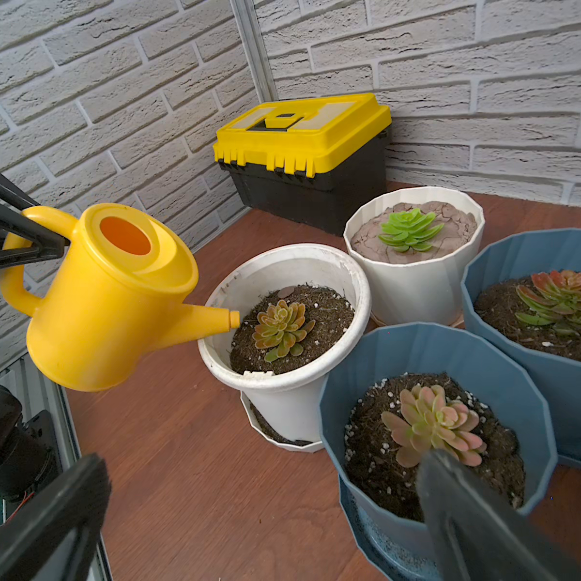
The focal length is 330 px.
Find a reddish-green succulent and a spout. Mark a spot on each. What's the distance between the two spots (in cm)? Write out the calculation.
Reddish-green succulent: at (282, 328), depth ≈ 32.2 cm
Spout: at (204, 322), depth ≈ 28.1 cm
Offset in the image plane ≈ 6.9 cm
Depth offset = 32.2 - 28.1 = 4.1 cm
Total distance = √(offset in the image plane² + depth offset²) = √(6.9² + 4.1²) = 8.0 cm
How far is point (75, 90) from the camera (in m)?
0.61
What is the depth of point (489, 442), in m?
0.23
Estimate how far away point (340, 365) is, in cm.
26.1
